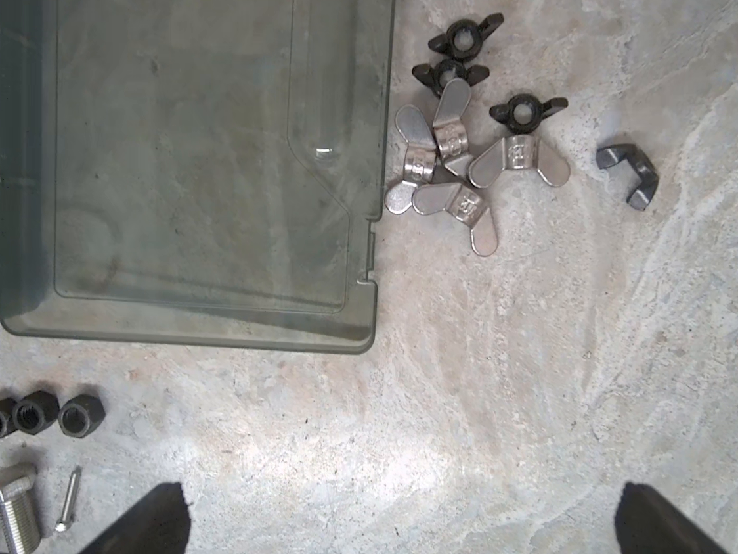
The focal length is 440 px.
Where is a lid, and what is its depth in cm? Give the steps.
Pixel: (191, 208)
Edges: (38, 73), (387, 94)
Span in pixels = sqrt((387 - 38)^2 + (94 - 73)^2) = 350 px
Real span: about 20.7 cm
Depth = focal length * real span / span in pixels = 440 * 20.7 / 350 = 26.0 cm
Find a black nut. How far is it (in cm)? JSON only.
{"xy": [81, 414], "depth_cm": 27.7}
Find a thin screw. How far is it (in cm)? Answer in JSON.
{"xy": [73, 485], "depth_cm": 28.0}
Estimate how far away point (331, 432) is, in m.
0.27
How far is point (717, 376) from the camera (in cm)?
25.0
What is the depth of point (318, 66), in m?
0.25
